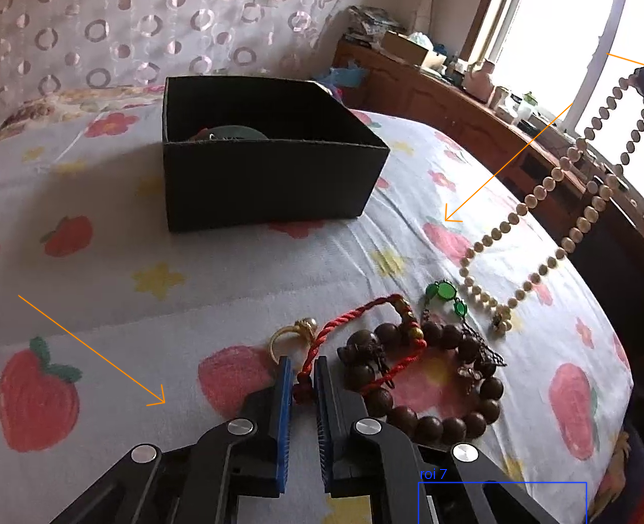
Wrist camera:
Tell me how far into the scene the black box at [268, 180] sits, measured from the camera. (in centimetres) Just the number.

16.2

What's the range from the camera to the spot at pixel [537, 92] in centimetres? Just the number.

130.1

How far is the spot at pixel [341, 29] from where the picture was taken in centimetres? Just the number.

177.1

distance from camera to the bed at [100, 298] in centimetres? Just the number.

12.3

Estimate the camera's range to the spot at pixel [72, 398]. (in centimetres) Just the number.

8.8

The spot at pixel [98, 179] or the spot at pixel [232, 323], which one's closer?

spot at pixel [232, 323]

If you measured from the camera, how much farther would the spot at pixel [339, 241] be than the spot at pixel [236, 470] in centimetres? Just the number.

13.3

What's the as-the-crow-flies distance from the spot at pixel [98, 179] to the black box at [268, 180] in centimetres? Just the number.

13.3

